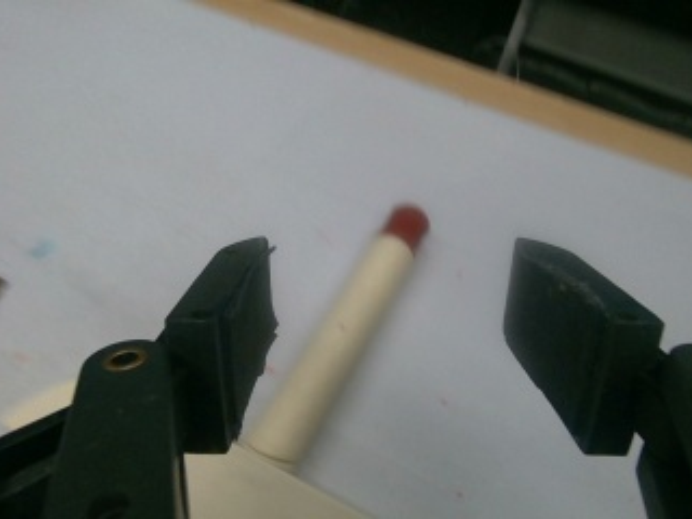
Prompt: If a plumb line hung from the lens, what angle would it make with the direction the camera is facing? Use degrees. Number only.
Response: 41

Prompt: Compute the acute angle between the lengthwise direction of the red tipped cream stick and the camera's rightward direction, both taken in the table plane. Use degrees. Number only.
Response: 63

